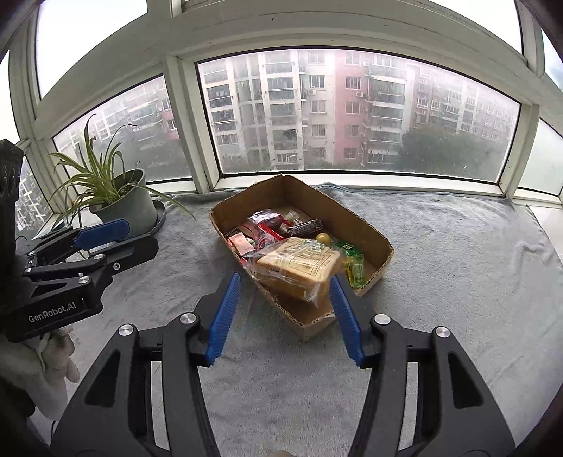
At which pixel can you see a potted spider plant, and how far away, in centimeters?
(123, 200), 32.4 centimeters

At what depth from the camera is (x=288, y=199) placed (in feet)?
1.43

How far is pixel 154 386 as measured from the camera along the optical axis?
0.19 m

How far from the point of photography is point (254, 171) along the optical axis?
499 mm

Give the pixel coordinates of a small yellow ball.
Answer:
[323, 238]

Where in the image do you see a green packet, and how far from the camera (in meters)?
(355, 266), 0.289 meters

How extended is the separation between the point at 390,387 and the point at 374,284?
0.27 metres

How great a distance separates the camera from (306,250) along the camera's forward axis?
260 millimetres

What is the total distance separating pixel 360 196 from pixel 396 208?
83 mm

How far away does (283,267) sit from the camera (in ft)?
0.73

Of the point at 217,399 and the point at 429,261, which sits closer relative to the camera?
the point at 217,399

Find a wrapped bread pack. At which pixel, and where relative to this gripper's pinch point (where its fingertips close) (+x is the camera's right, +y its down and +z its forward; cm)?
(299, 266), offset (1.7, 1.0, 9.2)

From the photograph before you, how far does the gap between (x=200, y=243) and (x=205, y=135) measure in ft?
0.76

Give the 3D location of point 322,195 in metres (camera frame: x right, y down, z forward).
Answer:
(0.066, -0.044, 0.356)

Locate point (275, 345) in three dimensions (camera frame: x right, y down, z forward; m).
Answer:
(-0.009, 0.153, 0.239)

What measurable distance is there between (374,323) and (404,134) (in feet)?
1.52

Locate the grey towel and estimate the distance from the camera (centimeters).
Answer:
[457, 281], 26.3 centimeters

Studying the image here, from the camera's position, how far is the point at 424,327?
22.4 cm

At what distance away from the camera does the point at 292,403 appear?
7.12 inches

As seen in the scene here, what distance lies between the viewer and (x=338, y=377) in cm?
20.0

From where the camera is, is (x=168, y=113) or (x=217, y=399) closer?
(x=217, y=399)

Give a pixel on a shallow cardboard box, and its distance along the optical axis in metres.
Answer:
[376,239], 0.286 metres

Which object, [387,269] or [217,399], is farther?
[387,269]
